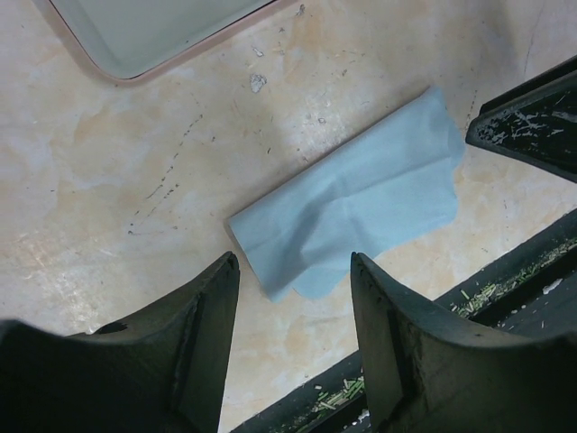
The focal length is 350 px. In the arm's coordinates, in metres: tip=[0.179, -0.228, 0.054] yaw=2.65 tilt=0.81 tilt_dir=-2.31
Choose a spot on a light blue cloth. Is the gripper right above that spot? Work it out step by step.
Light blue cloth: at (381, 191)
Going straight down, the gripper lands at: (276, 245)
Offset right in the image ≈ 0.062 m
Offset up in the image ≈ 0.029 m
Image right, in the arm's axes = (cos(yaw), sin(yaw)) = (cos(2.65), sin(2.65)) = (-0.882, 0.472)
Image up, in the arm's axes = (-sin(yaw), cos(yaw)) = (-0.472, -0.882)
Move = offset right × image right + offset up × image up = 0.062 × (-0.882, 0.472) + 0.029 × (-0.472, -0.882) = (-0.068, 0.004) m
Target = tip + move = (0.179, -0.228) + (-0.068, 0.004) = (0.111, -0.224) m
Length of the move = √((-0.068)² + 0.004²) = 0.068 m
Lined up (within 0.02 m)? 0.068 ≥ 0.02, so no
